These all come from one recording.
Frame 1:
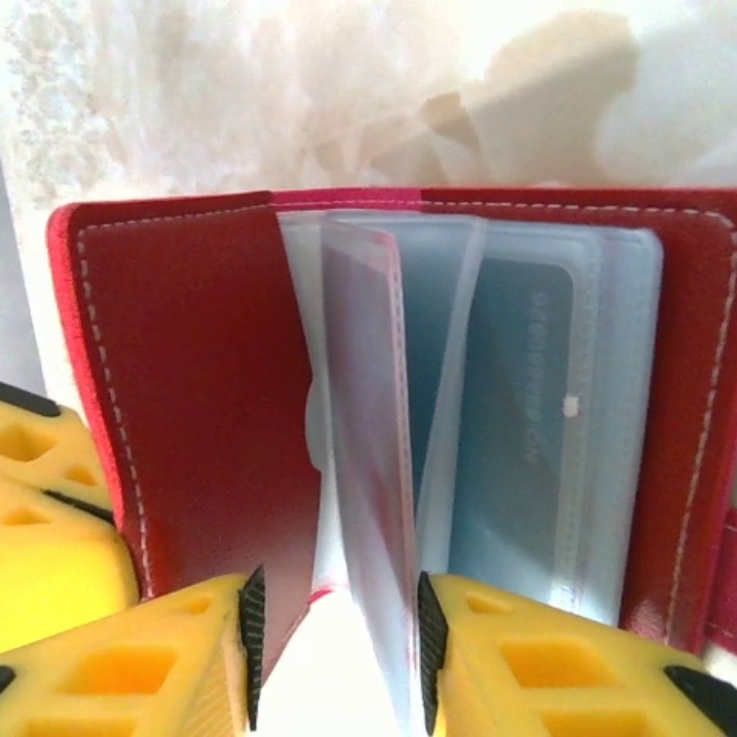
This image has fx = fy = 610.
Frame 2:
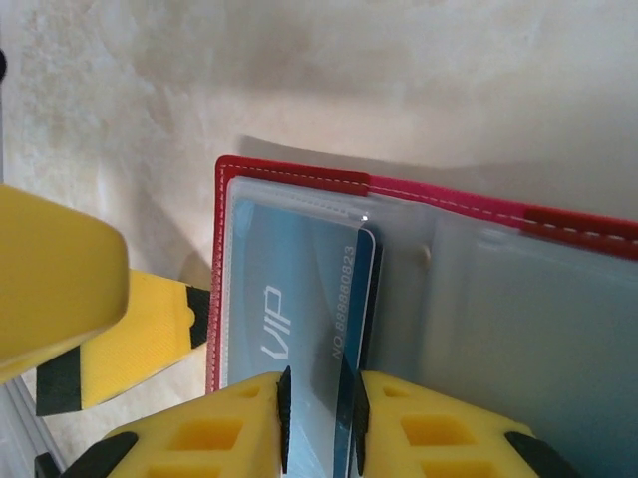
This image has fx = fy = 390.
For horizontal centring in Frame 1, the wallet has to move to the right.
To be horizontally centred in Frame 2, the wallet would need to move left.
